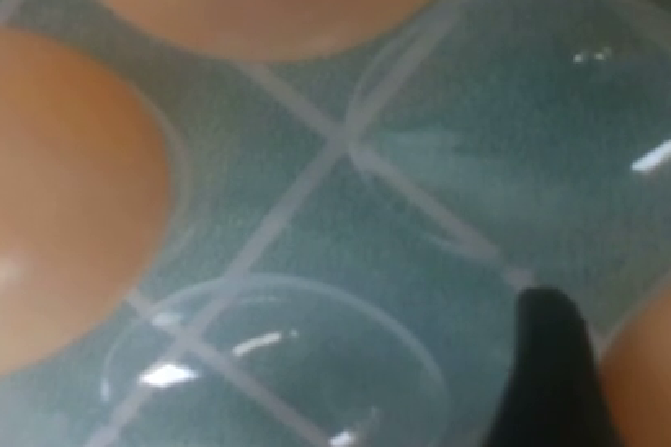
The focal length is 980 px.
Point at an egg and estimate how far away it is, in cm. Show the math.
Location: (39, 180)
Endpoints: (37, 35), (37, 361)
Apparent size = 361 - 35 = 326 px
True size ~ 3.9 cm
Depth = focal length * true size / apparent size = 980 * 3.9 / 326 = 11.7 cm
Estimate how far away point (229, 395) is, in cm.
15.0
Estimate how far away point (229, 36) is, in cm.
10.3
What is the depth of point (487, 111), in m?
0.134
